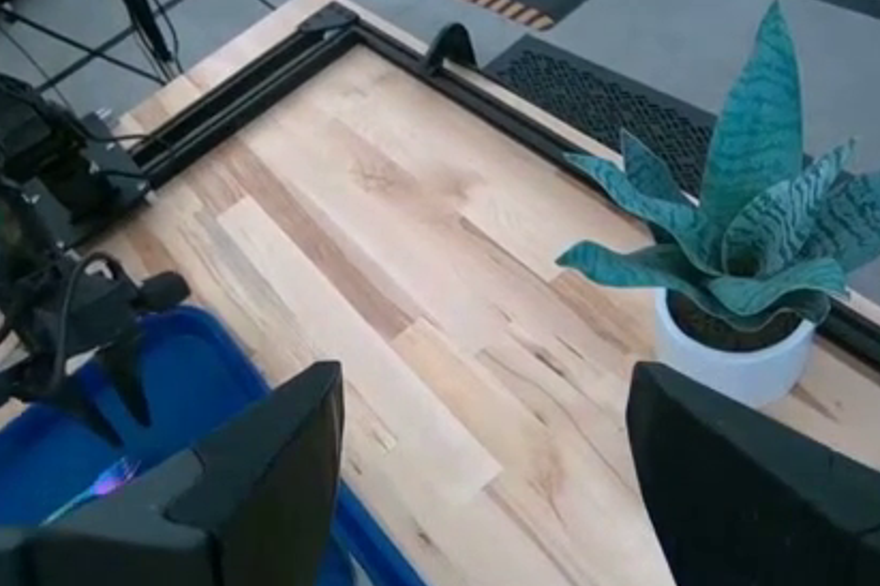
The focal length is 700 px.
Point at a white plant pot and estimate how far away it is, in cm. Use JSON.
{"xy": [754, 377], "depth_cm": 44.3}
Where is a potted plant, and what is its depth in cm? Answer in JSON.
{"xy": [789, 225], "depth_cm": 36.6}
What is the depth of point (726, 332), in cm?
43.9
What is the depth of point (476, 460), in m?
0.51
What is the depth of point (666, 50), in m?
2.08
